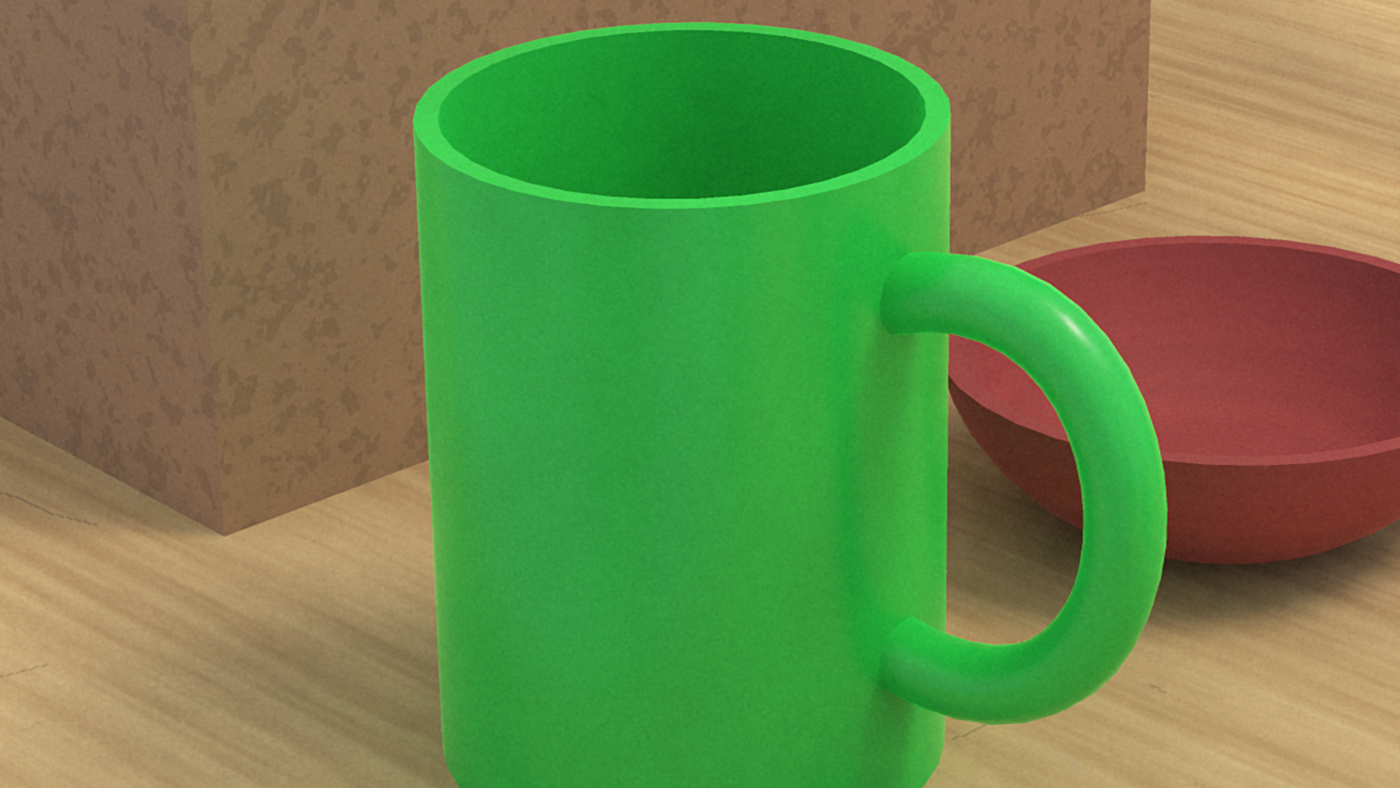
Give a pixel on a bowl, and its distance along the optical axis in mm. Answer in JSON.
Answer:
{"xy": [1222, 389], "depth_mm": 633}

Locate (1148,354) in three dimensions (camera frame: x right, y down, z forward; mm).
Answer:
(69, -6, 634)

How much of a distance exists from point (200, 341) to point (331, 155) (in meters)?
0.033

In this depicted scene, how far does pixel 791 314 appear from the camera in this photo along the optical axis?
492mm

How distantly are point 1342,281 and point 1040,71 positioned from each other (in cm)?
9.0

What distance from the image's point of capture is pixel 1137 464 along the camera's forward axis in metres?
0.488

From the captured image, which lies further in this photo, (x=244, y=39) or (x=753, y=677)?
(x=244, y=39)

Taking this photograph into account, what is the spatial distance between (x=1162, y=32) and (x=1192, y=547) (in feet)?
0.807

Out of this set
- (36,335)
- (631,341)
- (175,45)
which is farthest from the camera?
(36,335)

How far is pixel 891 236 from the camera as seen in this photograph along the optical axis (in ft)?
1.634

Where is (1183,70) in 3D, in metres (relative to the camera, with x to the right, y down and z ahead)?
(0.092, -0.062, 0.786)

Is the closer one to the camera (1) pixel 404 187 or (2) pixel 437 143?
(2) pixel 437 143

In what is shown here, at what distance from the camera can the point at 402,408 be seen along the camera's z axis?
624 millimetres

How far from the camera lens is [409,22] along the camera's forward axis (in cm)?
60.3

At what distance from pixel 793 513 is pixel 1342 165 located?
263 millimetres

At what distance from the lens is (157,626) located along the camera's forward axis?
22.91 inches

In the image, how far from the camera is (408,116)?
60.8 cm

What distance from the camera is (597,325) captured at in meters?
0.492
